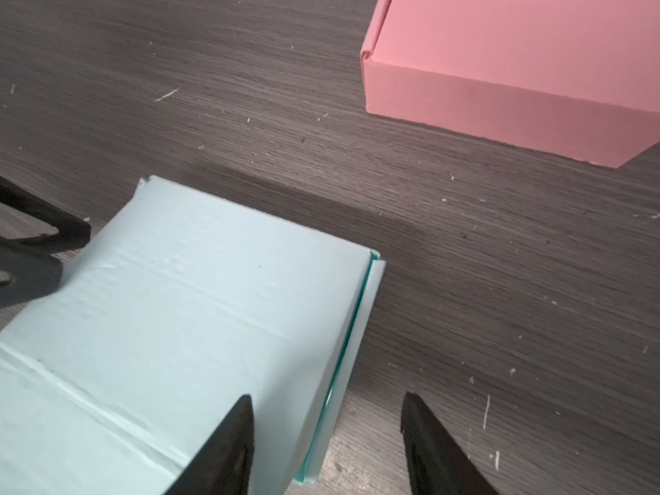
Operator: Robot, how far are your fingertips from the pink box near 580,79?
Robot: 17.2cm
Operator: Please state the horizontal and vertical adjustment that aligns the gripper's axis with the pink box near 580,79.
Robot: 11.3cm to the right / 9.6cm up
